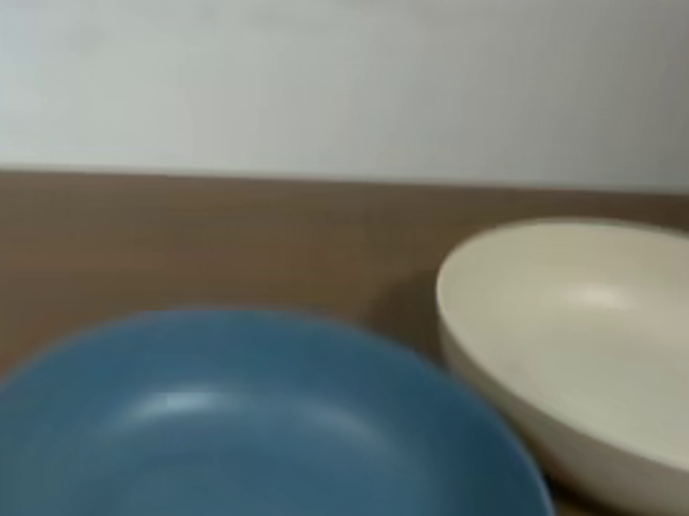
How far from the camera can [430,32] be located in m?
0.618

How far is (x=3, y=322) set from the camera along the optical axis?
0.418 metres

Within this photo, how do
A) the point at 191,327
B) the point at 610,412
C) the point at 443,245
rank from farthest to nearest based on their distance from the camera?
the point at 443,245 > the point at 610,412 > the point at 191,327

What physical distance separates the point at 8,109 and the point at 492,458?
441 millimetres

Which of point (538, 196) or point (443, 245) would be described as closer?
point (443, 245)

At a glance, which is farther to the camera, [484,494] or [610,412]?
[610,412]

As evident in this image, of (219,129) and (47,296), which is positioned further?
(219,129)

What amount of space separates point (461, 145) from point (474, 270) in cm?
22.7

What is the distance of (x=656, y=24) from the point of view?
64.4 cm

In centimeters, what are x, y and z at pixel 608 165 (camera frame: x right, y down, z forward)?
(19.3, -6.9, 69.0)

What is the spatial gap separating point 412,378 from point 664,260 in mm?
203

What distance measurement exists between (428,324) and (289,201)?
0.168 metres

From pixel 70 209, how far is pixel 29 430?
26.6 centimetres

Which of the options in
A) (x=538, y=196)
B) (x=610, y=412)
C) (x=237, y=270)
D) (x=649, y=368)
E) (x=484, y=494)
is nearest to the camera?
(x=484, y=494)

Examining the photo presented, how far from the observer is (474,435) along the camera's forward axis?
1.070 ft

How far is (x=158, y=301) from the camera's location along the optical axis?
457mm

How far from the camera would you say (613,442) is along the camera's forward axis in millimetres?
326

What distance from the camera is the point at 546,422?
33.8 centimetres

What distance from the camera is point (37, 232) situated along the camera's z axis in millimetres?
510

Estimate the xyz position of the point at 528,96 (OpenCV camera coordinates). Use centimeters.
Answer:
(12.9, -11.8, 65.4)

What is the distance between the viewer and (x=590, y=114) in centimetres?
66.8

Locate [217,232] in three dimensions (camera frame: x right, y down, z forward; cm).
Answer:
(-8.3, -1.7, 54.1)

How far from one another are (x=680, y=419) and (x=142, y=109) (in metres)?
0.396
